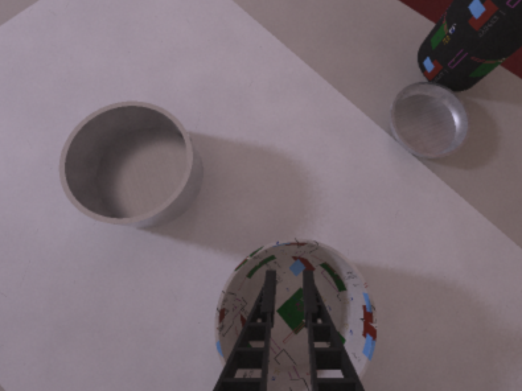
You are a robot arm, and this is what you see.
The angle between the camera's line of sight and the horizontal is 79 deg.
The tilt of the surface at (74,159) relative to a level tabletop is 90 deg.
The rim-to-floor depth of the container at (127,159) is 40mm.
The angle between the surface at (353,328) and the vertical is 13 deg.
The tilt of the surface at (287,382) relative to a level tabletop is 77 deg.
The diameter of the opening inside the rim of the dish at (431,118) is 68mm.
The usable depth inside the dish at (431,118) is 12mm.
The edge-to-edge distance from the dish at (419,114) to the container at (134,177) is 169mm.
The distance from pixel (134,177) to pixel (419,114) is 261mm.
